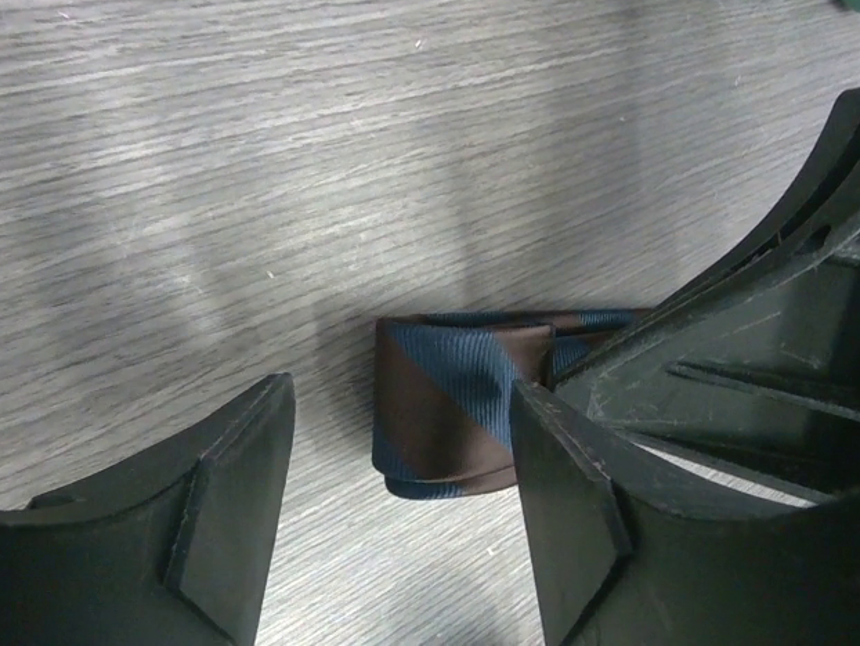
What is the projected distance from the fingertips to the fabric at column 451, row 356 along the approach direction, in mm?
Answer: 7 millimeters
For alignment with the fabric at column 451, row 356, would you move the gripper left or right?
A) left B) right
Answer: B) right
